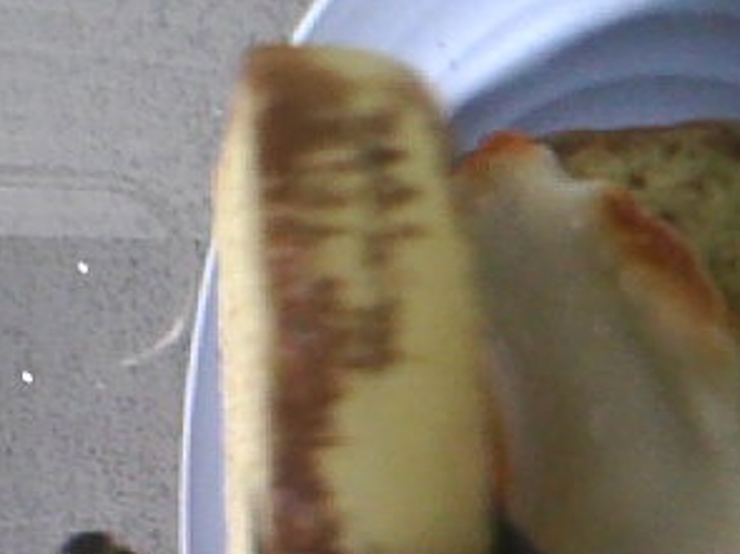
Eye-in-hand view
Distance from camera to the surface at <53, 282> minus distance to the surface at <673, 256>: what is it?
A: 134 cm
B: 34 cm
C: 67 cm
D: 266 cm
B

Distance from camera to the surface at <678, 114> minus distance to the surface at <307, 354>: what is it?
A: 16 cm
B: 9 cm
C: 5 cm
B

Distance from camera to the surface at <23, 174> minus distance to the surface at <114, 151>: what is it?
A: 4 cm
B: 2 cm
C: 6 cm
D: 10 cm
D

What's the camera's distance to the surface at <477, 377>?
A: 21 cm
B: 93 cm
C: 45 cm
D: 10 cm
D

What distance is there between the surface at <673, 256> and the surface at <307, 354>?
A: 6 cm
B: 12 cm
C: 23 cm
A

